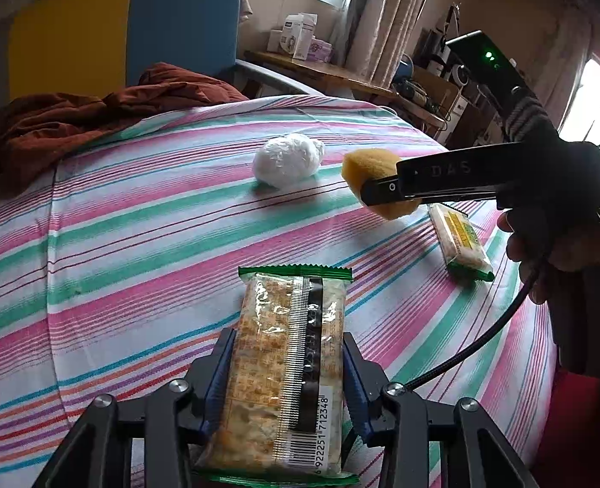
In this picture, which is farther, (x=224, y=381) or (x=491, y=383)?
(x=491, y=383)

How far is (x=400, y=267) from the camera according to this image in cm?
19.1

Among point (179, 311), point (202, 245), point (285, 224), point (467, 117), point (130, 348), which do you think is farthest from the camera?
point (467, 117)

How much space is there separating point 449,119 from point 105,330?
2.342 meters

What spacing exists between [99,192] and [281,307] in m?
0.171

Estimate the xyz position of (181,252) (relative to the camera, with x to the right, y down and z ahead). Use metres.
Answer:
(-0.071, 0.004, 0.146)

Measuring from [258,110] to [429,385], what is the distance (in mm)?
376

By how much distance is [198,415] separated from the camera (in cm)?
6.1

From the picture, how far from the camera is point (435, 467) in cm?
8.6

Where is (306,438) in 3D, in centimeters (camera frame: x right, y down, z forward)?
(0.3, 6.7, 7.3)

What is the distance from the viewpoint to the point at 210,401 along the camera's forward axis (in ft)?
0.215

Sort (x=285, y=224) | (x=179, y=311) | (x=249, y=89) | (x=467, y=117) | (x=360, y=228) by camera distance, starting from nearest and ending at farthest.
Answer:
1. (x=179, y=311)
2. (x=285, y=224)
3. (x=360, y=228)
4. (x=249, y=89)
5. (x=467, y=117)

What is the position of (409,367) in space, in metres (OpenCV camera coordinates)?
(0.065, 0.070, 0.131)

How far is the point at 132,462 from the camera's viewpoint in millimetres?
61

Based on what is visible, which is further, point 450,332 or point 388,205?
point 388,205

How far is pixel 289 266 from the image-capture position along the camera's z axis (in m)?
0.133

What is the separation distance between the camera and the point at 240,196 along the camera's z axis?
198 millimetres

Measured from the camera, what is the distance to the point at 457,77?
1.559 meters

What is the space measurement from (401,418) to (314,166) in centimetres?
20.7

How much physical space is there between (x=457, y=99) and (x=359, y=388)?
2248mm

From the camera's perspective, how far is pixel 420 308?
0.167m

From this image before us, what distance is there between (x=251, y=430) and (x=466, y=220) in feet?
0.939

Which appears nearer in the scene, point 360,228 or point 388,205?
point 388,205
